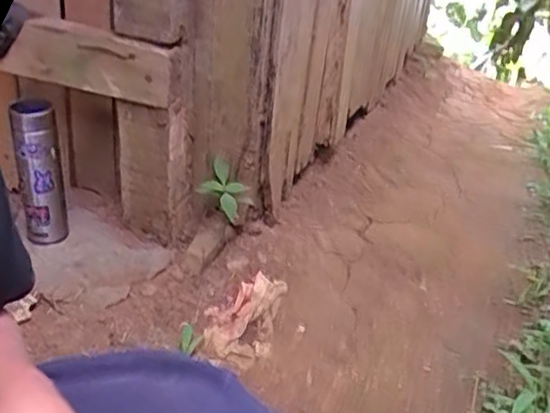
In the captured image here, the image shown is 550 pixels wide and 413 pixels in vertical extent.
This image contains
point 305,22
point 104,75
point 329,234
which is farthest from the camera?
point 329,234

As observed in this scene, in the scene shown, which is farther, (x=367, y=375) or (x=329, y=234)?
(x=329, y=234)

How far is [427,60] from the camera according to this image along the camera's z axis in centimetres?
265.3

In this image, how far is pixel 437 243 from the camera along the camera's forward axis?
1.416 m

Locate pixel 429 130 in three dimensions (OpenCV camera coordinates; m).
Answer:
(0.545, -0.269, 2.246)

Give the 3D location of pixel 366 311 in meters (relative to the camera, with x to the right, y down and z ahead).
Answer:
(0.170, 0.196, 1.179)

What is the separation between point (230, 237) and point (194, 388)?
0.816 meters

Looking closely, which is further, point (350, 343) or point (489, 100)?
point (489, 100)

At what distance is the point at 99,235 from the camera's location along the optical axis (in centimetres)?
109.9

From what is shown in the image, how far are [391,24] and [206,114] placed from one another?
44.64 inches

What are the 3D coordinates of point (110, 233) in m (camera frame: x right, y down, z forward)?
(-0.290, 0.047, 1.118)

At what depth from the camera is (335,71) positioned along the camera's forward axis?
1368 mm

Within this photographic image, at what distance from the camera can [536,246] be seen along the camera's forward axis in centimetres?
148.9

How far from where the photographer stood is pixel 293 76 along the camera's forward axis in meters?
1.145

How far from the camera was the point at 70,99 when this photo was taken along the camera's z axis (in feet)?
3.853

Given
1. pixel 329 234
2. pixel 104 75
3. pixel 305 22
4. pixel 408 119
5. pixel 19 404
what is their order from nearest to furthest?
pixel 19 404 < pixel 104 75 < pixel 305 22 < pixel 329 234 < pixel 408 119

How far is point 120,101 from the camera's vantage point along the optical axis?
1.011 metres

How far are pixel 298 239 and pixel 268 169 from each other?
0.158m

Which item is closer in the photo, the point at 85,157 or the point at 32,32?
the point at 32,32

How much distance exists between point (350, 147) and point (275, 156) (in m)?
0.589

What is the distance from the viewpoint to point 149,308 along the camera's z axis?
3.423 ft

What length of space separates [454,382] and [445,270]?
0.362m

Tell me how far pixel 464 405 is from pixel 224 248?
48.3cm
